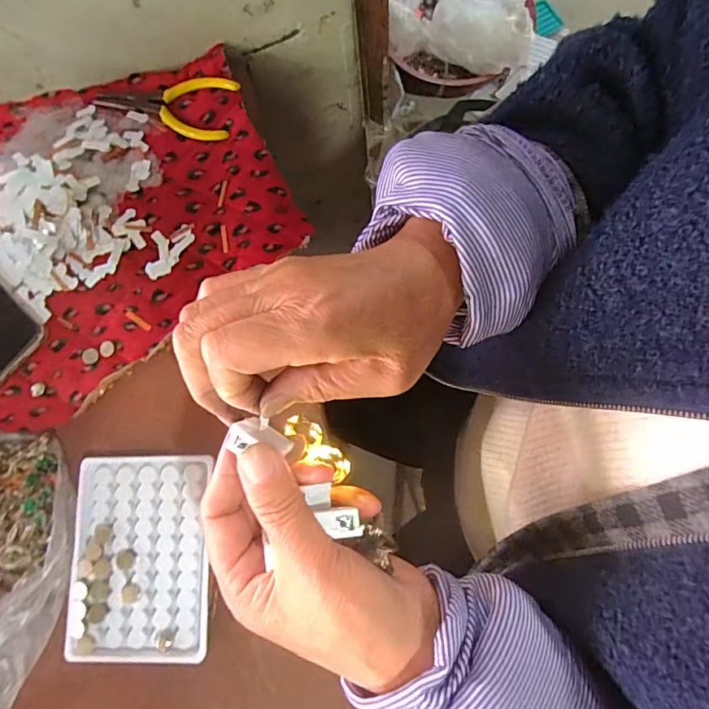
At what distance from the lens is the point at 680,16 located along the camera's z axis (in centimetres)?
25.1

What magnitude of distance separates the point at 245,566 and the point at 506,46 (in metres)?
1.26

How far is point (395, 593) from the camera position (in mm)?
217

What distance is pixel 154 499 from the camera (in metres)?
0.34

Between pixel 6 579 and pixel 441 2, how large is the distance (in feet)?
4.61

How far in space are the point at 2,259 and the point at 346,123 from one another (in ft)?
1.23

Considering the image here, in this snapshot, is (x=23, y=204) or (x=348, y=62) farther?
(x=348, y=62)

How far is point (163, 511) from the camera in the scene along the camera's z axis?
1.091 feet

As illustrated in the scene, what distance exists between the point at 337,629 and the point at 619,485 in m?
0.16

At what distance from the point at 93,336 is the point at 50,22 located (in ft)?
0.78

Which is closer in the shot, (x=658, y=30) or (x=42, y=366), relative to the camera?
(x=658, y=30)

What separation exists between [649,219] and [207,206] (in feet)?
1.01

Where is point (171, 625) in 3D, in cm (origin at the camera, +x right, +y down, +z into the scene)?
(-12.2, 18.0, 31.6)

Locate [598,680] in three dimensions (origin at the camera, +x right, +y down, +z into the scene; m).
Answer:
(0.113, 0.152, 0.222)

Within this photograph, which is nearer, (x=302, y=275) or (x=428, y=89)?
(x=302, y=275)

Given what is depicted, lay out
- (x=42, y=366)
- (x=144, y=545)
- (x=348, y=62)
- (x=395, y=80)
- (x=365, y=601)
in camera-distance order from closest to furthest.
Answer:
(x=365, y=601), (x=144, y=545), (x=42, y=366), (x=348, y=62), (x=395, y=80)

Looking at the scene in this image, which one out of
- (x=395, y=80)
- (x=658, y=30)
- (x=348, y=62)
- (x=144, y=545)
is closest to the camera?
(x=658, y=30)

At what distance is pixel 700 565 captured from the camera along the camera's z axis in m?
0.19

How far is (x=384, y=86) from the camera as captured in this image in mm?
1153

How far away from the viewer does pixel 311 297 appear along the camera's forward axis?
20.1 centimetres

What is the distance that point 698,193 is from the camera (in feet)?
0.63

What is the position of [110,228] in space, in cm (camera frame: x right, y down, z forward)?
(-19.7, -10.2, 38.5)

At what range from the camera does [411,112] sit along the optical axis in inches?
50.05
